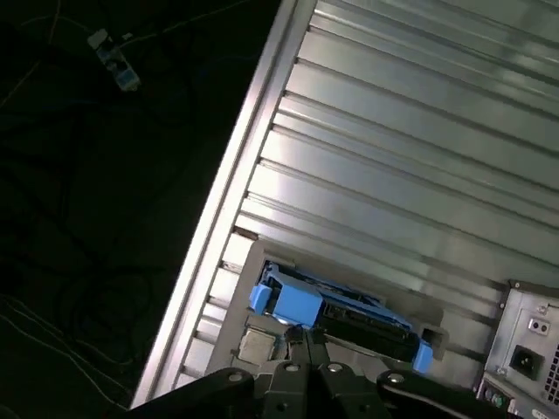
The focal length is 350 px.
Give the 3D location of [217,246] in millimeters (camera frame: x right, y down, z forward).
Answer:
(-67, 36, 373)

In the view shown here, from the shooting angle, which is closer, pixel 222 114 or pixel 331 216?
pixel 331 216

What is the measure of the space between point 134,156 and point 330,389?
1.238m

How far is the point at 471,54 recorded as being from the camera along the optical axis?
38.7 centimetres

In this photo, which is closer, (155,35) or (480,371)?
(480,371)

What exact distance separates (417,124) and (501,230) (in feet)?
0.492

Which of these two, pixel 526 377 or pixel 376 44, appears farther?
pixel 376 44

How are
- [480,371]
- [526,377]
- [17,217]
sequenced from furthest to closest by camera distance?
1. [17,217]
2. [480,371]
3. [526,377]

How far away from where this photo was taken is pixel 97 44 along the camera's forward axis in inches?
46.46

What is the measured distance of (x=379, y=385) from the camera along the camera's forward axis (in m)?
0.107

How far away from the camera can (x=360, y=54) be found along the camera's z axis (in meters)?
0.385

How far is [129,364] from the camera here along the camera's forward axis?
118.8 cm

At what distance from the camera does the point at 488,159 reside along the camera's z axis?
0.382 metres

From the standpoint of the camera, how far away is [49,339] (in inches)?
46.77

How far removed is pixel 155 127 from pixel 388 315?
1.140m

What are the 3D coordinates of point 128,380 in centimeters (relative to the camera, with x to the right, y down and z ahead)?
(-52.3, 57.9, 118.8)

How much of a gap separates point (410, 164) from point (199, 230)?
243 mm

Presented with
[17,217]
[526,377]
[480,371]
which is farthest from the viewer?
[17,217]

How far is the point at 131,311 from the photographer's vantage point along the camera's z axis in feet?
3.901

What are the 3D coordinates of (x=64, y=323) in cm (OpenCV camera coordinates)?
(-74.7, 38.1, 118.6)

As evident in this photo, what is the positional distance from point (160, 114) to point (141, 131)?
88 mm

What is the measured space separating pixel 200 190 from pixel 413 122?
0.920 metres

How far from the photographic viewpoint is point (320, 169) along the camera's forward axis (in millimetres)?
379
